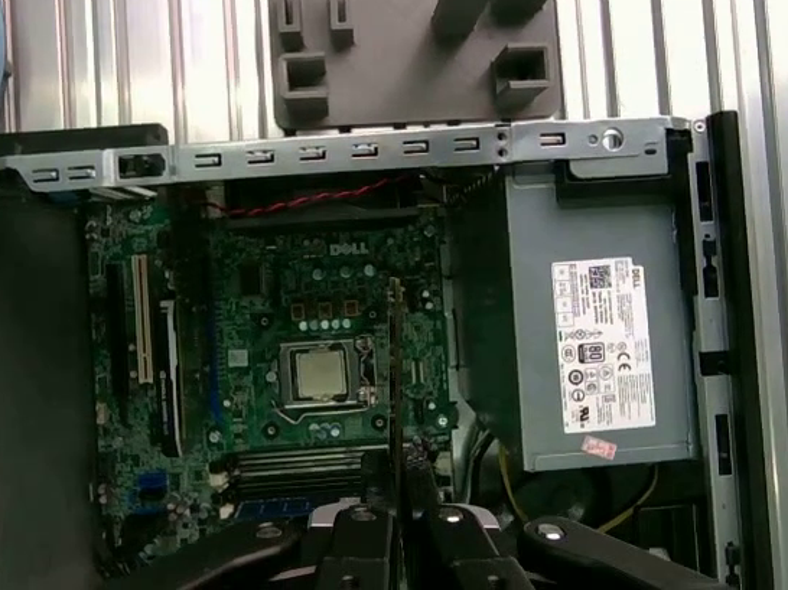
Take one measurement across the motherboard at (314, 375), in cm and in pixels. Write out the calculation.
Physical size ≈ 24.2 cm
Edge pixels: (95, 384), (447, 371)
Size in pixels = √((447 − 95)² + (384 − 371)²) = 352 px
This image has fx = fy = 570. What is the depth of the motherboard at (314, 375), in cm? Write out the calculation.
Depth = focal length × physical size / size in pixels = 570 × 24.2 / 352 = 39.2 cm
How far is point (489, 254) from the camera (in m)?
0.295
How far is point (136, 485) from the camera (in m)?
0.387
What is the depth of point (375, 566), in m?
0.093
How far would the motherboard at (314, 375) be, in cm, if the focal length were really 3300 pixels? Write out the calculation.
Depth = focal length × physical size / size in pixels = 3300 × 24.2 / 352 = 226.9 cm
